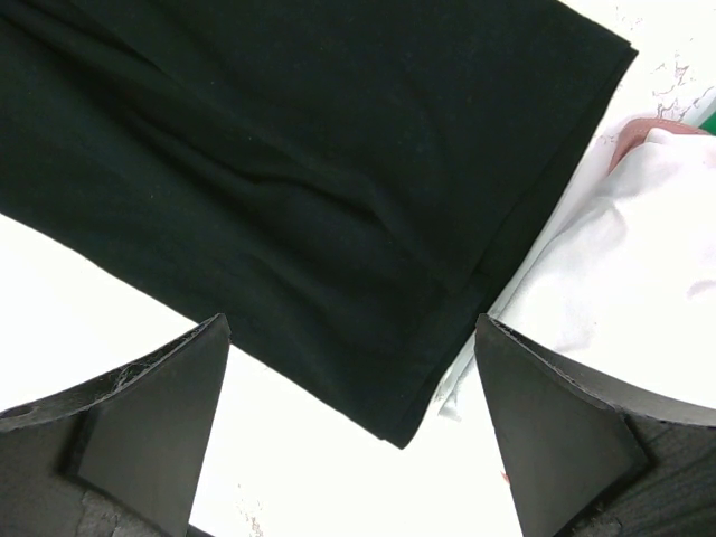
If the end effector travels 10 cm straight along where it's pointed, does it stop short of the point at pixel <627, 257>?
No.
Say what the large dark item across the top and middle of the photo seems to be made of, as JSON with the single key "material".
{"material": "fabric"}
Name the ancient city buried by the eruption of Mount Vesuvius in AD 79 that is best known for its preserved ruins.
Pompeii
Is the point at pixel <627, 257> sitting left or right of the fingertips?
Should be right.
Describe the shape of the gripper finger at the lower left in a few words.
Tapered, narrowing to a blunt tip
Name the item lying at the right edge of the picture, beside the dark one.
A piece of white fabric
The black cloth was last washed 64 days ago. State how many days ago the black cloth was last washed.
The black cloth was last washed 64 days ago.
